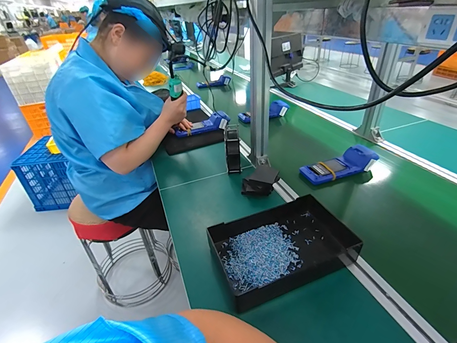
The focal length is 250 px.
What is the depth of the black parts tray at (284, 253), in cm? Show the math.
Opposite edges: (229, 292), (360, 238)
Real span ≈ 29.1 cm
Span in pixels = √((360 - 229)² + (292 - 238)²) = 142 px
Distance = focal length × real span / span in pixels = 250 × 29.1 / 142 = 51.2 cm
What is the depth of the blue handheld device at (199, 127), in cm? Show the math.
Opposite edges: (175, 131), (229, 121)
Real span ≈ 22.2 cm
Span in pixels = √((229 - 175)² + (131 - 121)²) = 55 px
Distance = focal length × real span / span in pixels = 250 × 22.2 / 55 = 100.9 cm
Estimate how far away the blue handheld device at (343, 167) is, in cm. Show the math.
Opposite edges: (301, 175), (377, 154)
Real span ≈ 23.4 cm
Span in pixels = √((377 - 301)² + (175 - 154)²) = 79 px
Distance = focal length × real span / span in pixels = 250 × 23.4 / 79 = 74.1 cm
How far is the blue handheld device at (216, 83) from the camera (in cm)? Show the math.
Opposite edges: (198, 88), (231, 77)
Real span ≈ 22.9 cm
Span in pixels = √((231 - 198)² + (88 - 77)²) = 35 px
Distance = focal length × real span / span in pixels = 250 × 22.9 / 35 = 163.6 cm
